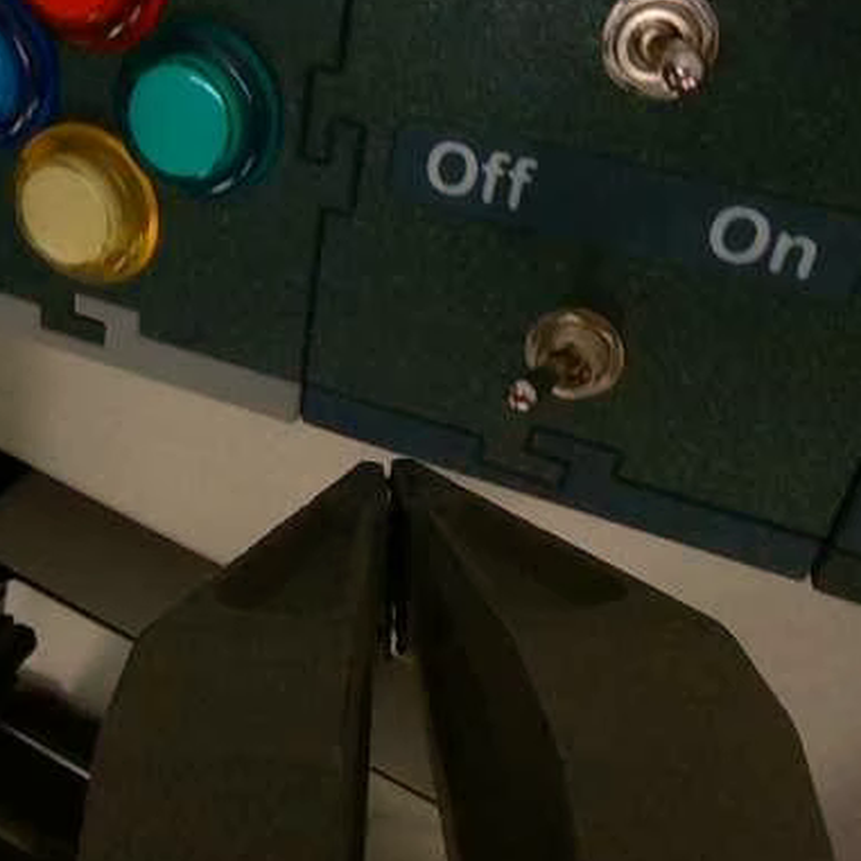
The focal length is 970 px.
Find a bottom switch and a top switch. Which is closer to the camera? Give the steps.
Bottom switch: pixel (572, 360), depth ≈ 16.6 cm
Top switch: pixel (667, 41), depth ≈ 14.4 cm
Depths: 14.4 < 16.6
Closer to the camera: top switch
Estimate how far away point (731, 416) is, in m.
0.163
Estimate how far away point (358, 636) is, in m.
0.085
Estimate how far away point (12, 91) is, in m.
0.185
